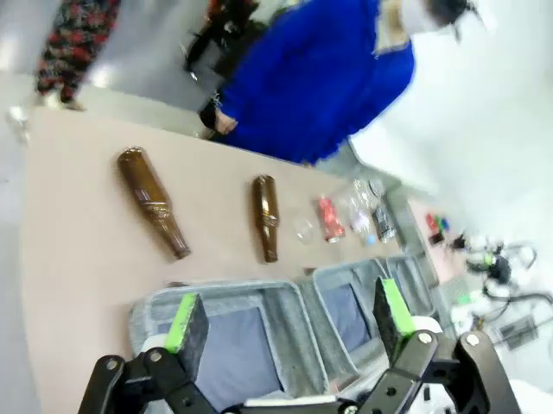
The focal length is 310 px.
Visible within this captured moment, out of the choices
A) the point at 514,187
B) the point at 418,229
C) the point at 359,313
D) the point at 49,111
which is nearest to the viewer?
the point at 49,111

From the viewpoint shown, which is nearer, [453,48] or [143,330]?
[143,330]

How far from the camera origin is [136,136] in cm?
53.4

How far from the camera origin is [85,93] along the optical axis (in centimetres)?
136.7

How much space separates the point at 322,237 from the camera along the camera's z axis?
2.691 ft

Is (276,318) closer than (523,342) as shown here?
Yes

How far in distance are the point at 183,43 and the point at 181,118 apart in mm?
1080

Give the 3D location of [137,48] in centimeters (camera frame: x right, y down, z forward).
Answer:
(-102.1, -119.3, 191.6)

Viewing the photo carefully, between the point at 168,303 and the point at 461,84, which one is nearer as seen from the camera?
the point at 168,303

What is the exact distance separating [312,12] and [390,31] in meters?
0.212

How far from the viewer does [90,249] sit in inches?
15.36

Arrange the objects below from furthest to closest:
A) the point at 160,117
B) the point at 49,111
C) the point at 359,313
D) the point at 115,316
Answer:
the point at 160,117, the point at 359,313, the point at 49,111, the point at 115,316

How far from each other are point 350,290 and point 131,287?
0.555 metres

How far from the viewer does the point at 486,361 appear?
7.3 centimetres

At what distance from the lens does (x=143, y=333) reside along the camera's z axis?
33.3 centimetres

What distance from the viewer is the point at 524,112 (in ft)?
8.417

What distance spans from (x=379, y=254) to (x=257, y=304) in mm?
604

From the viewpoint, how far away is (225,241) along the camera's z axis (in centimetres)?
58.0

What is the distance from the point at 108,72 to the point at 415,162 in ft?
7.760

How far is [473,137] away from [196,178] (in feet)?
11.405

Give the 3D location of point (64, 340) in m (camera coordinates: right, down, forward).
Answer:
(-0.269, 0.163, 0.306)

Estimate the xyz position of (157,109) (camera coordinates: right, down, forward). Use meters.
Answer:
(-0.699, -0.600, 1.673)

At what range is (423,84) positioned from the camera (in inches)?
110.43
